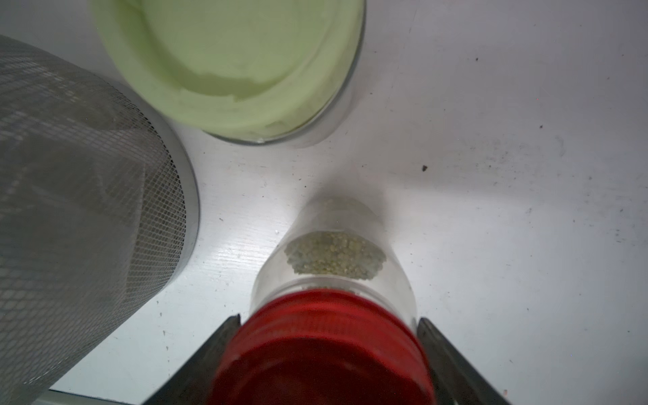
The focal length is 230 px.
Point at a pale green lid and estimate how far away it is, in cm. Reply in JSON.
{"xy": [239, 66], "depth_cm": 7.1}
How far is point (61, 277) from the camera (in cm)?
10.2
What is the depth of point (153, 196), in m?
0.146
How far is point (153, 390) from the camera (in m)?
0.231
